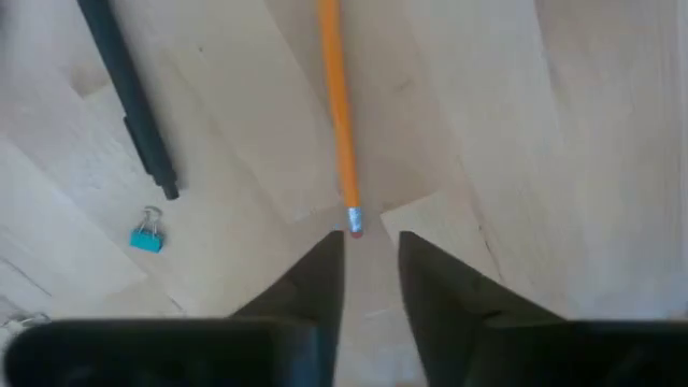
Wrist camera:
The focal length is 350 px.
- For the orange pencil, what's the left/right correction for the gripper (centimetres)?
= left by 1.7
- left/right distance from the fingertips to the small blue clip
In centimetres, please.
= left by 11.7
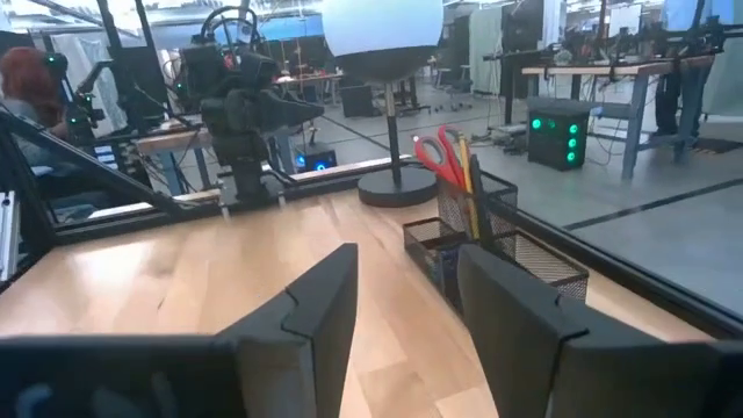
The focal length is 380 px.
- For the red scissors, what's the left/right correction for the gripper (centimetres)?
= right by 7.1
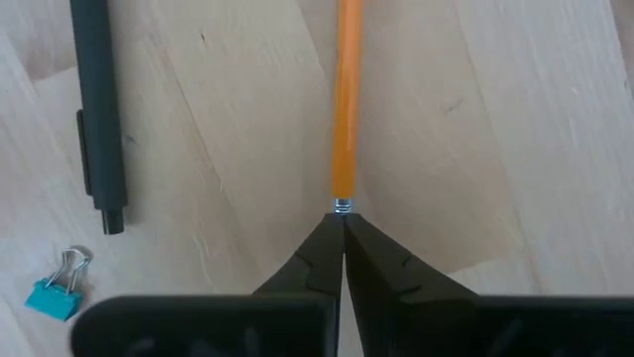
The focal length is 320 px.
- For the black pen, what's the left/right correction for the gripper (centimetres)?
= left by 7.8
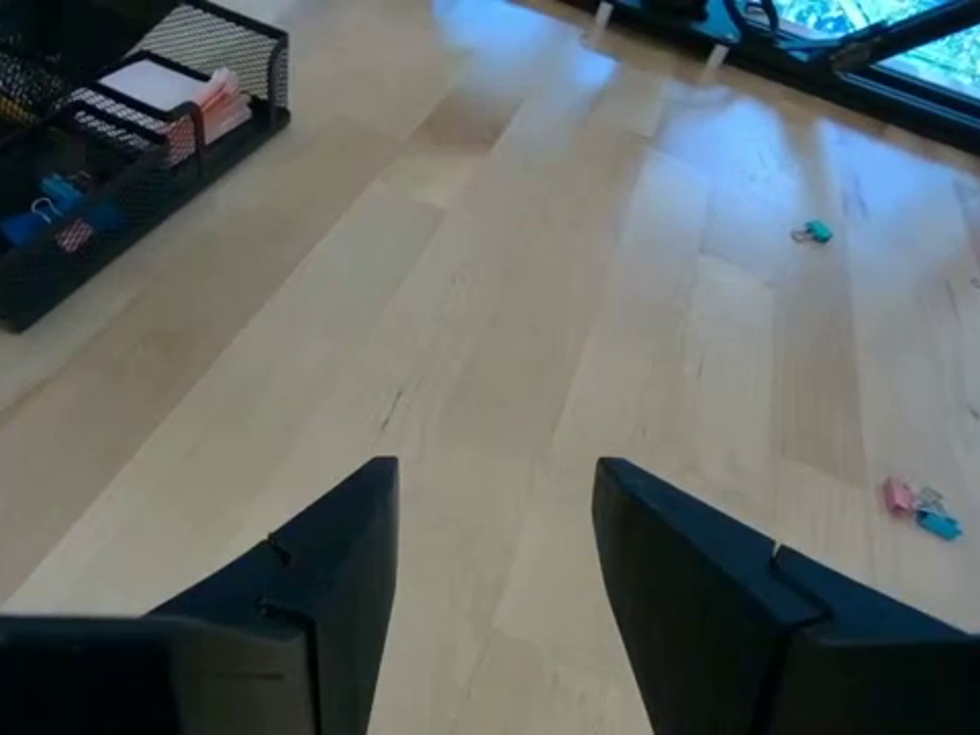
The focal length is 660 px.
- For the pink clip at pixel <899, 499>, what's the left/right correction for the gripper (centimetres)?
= right by 21.1
